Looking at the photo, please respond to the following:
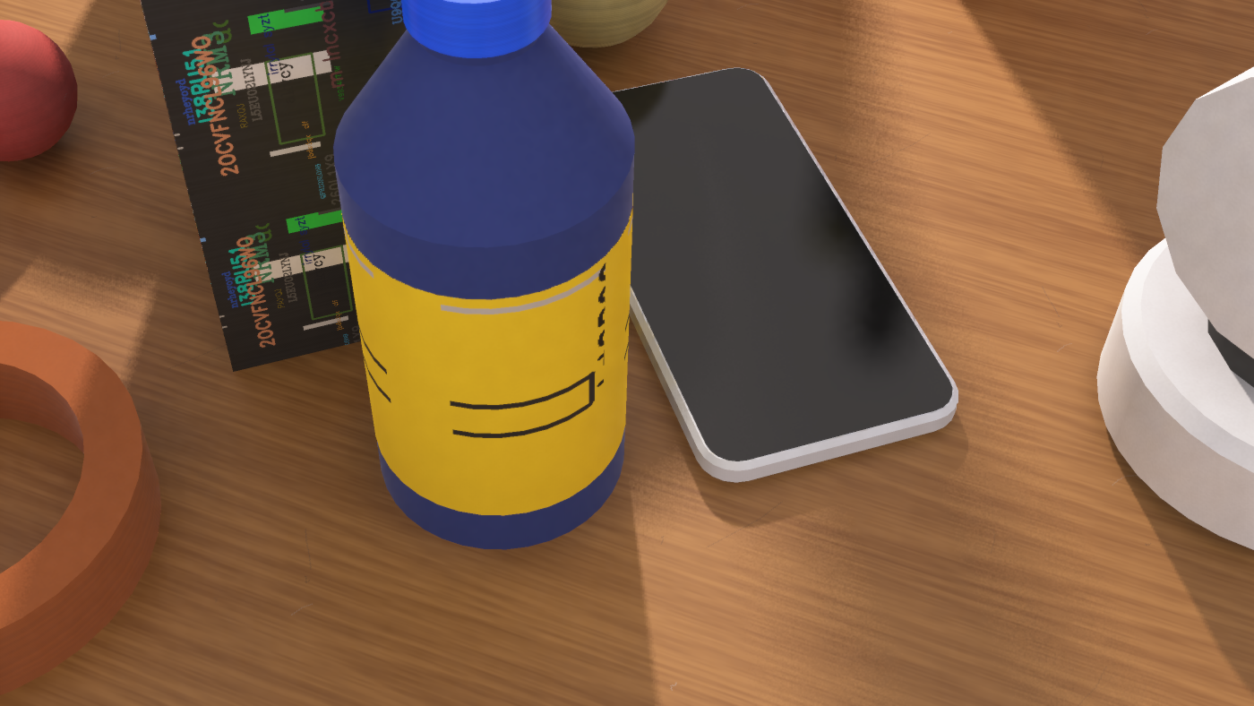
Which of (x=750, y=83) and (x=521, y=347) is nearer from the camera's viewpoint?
(x=521, y=347)

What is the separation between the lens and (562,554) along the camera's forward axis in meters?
0.408

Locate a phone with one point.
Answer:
(764, 288)

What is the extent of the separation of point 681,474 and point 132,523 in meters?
0.140

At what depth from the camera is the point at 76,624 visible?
381mm

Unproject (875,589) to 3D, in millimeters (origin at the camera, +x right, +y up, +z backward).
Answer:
(63, -60, -403)

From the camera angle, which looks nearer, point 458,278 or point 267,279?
point 458,278

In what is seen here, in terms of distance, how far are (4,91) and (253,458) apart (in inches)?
5.56

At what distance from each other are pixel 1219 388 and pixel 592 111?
0.594 feet

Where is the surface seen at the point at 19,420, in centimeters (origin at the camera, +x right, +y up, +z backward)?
(-16.4, -1.8, -43.3)

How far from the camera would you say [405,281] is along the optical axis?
0.341 meters

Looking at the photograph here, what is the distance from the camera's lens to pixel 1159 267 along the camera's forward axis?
1.416 feet

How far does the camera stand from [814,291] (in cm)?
46.0

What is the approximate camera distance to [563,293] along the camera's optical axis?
34.5 cm

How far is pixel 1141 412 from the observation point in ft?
1.358

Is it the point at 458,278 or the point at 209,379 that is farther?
the point at 209,379

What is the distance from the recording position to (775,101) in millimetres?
516

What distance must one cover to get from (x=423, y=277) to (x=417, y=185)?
0.021 metres
